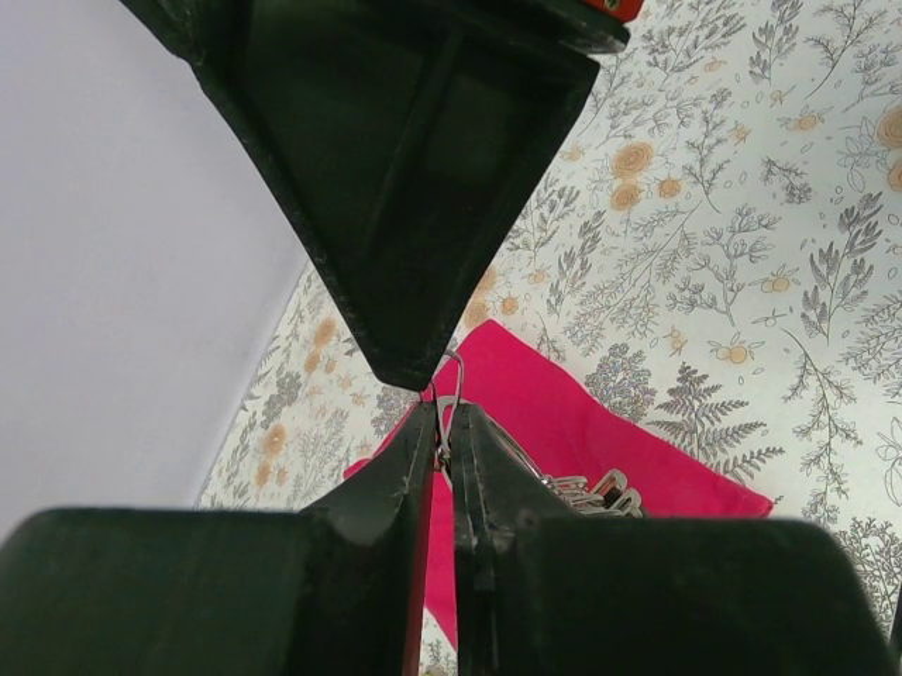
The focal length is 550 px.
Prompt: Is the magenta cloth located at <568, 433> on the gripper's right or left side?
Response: Right, as far as I can tell.

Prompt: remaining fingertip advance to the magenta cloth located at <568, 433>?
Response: About 0.131 m along the axis.

